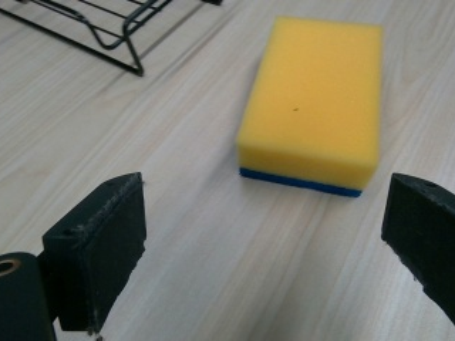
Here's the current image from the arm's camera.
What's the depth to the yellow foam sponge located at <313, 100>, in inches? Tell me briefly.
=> The z-distance from the camera to the yellow foam sponge located at <313, 100> is 6.5in.
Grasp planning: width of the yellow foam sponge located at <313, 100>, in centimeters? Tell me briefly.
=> For the yellow foam sponge located at <313, 100>, the width is 6.7cm.
